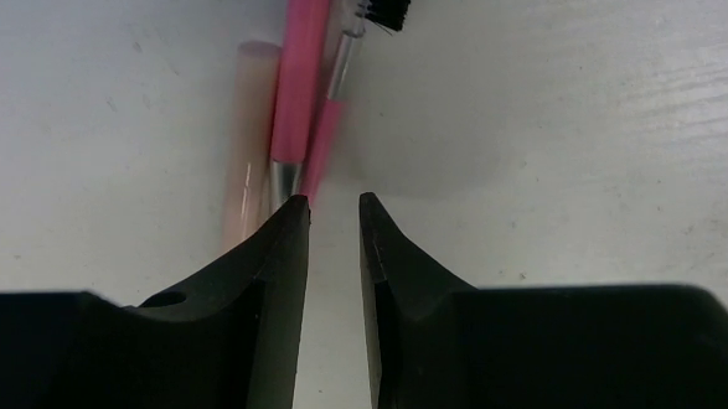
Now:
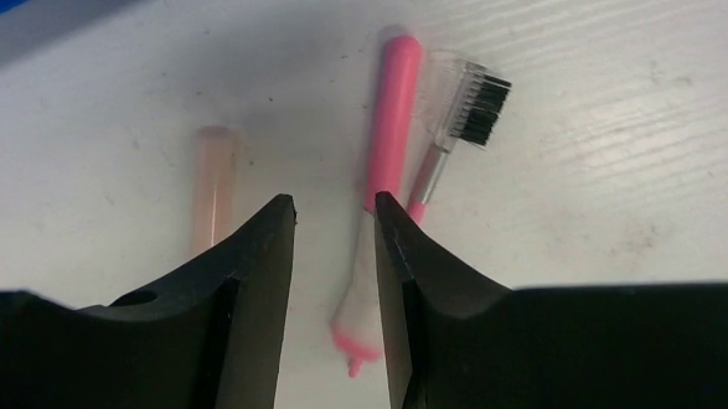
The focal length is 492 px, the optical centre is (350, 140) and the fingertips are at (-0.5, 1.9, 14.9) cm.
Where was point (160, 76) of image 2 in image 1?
out of view
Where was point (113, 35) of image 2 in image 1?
out of view
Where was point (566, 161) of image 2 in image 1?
[650, 112]
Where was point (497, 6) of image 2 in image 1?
out of view
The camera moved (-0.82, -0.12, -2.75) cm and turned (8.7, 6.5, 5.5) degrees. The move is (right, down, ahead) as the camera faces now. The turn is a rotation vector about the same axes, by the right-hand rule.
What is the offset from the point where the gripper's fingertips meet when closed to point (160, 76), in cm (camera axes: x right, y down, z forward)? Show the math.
Same point in image 1: out of view, so can't triangulate
Estimated depth: about 16.2 cm
Right of the camera = (x - centre x) * depth / focal length = (160 - 350) * 16.2 / 492 = -6.3 cm
Down from the camera = (y - centre y) * depth / focal length = (76 - 140) * 16.2 / 492 = -2.1 cm
From the fingertips = (right, down, depth) - fingertips = (-6.3, -2.1, 16.2) - (-0.5, 1.9, 14.9) = (-5.8, -4.0, 1.3) cm
Between the fingers? no
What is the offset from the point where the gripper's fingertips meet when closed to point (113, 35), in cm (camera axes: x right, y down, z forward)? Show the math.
Same point in image 1: out of view, so can't triangulate
Estimated depth: about 15.9 cm
Right of the camera = (x - centre x) * depth / focal length = (113 - 350) * 15.9 / 492 = -7.7 cm
Down from the camera = (y - centre y) * depth / focal length = (35 - 140) * 15.9 / 492 = -3.4 cm
From the fingertips = (right, down, depth) - fingertips = (-7.7, -3.4, 15.9) - (-0.5, 1.9, 14.9) = (-7.2, -5.3, 1.0) cm
Between the fingers? no
